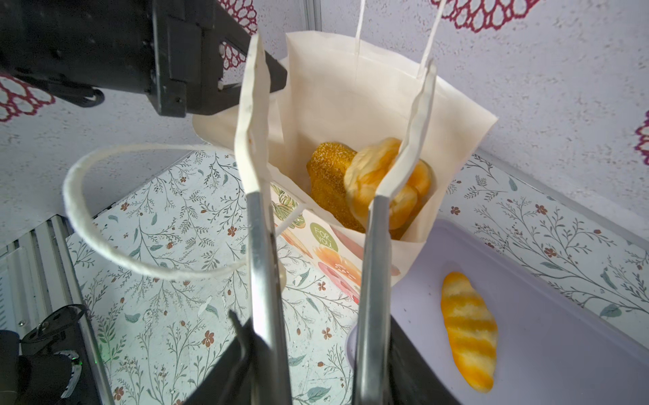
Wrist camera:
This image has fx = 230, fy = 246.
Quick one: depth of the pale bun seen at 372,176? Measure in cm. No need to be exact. 21 centimeters
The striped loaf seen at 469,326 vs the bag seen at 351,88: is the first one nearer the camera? no
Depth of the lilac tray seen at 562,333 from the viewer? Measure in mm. 307 millimeters
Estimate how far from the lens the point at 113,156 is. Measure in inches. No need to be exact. 19 inches
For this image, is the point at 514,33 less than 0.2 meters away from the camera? no
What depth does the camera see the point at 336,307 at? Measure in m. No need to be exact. 0.35 meters
